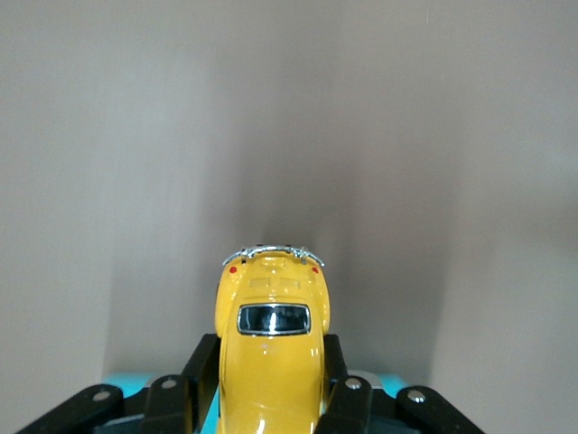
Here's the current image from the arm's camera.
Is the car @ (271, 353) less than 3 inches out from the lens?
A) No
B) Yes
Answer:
A)
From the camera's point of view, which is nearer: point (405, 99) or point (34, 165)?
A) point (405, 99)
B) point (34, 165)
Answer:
B)
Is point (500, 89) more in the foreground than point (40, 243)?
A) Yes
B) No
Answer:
B)
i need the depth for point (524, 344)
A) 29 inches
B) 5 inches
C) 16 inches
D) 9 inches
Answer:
C)
